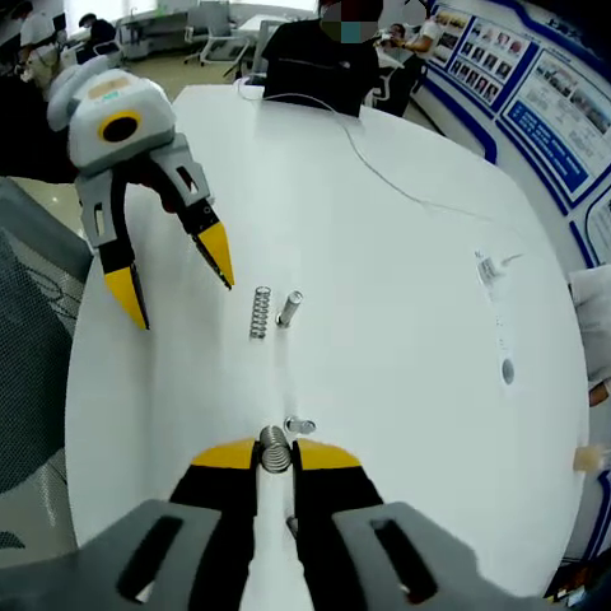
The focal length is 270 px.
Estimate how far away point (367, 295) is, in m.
0.304
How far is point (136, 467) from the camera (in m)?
0.200
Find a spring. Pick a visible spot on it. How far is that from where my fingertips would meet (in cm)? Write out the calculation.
Where the fingertips would meet: pixel (284, 437), depth ≈ 12.5 cm
Spring: pixel (262, 293), depth ≈ 28.1 cm
Forward = object depth - fingertip depth = 28.1 - 12.5 = 15.6 cm
Right of the fingertips ≈ -1.9 cm
Down from the fingertips ≈ -8.4 cm
Total distance = sqrt(forward^2 + right^2 + down^2) = sqrt(15.6^2 + (-1.9)^2 + (-8.4)^2) = 17.8 cm
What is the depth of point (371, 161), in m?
0.415
